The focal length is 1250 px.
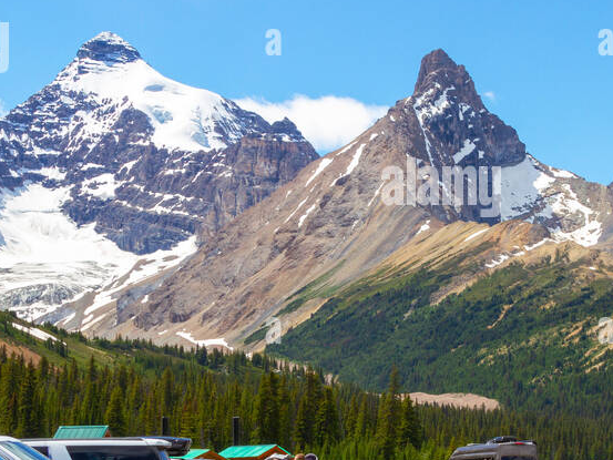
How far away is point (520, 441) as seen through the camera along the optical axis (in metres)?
60.3

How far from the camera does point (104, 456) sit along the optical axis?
23.6 metres

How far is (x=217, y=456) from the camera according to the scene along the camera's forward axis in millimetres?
55633

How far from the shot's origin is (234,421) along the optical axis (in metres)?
62.7
